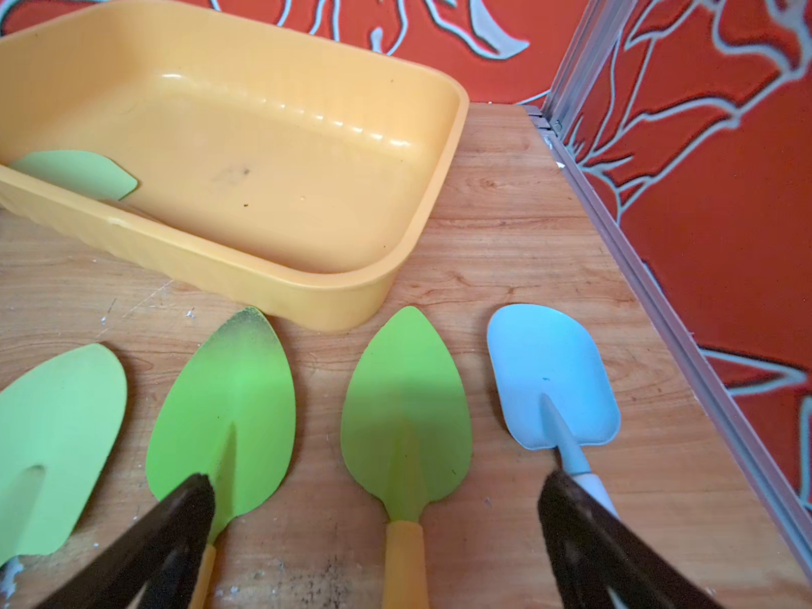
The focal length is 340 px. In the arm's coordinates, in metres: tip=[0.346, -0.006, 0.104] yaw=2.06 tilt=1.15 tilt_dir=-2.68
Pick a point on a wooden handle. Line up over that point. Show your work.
Wooden handle: at (405, 578)
Where the gripper would land: (365, 535)
Gap right in the picture ≈ 0.017 m
Gap up in the picture ≈ -0.016 m
Picture right, in the arm's axes = (cos(yaw), sin(yaw)) = (cos(2.06), sin(2.06)) = (-0.470, 0.883)
Picture up, in the arm's axes = (-sin(yaw), cos(yaw)) = (-0.883, -0.470)
Move = gap right * picture right + gap up * picture up = 0.017 * (-0.470, 0.883) + (-0.016) * (-0.883, -0.470) = (0.006, 0.023) m
Target = tip + move = (0.346, -0.006) + (0.006, 0.023) = (0.352, 0.017) m
Length of the move = sqrt(0.006^2 + 0.023^2) = 0.024 m
Lined up before moving (within 0.02 m)? 0.024 >= 0.02, so no
